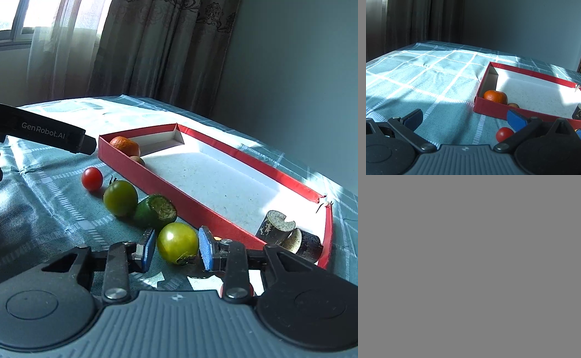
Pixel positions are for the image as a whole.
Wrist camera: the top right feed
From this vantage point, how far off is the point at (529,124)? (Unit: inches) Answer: 3.5
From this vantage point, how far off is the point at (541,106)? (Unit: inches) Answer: 10.3
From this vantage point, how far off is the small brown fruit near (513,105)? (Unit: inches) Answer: 8.3
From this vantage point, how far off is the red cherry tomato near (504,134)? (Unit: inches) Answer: 6.5
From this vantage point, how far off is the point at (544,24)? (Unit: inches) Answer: 35.5
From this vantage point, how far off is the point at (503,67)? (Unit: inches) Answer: 14.2
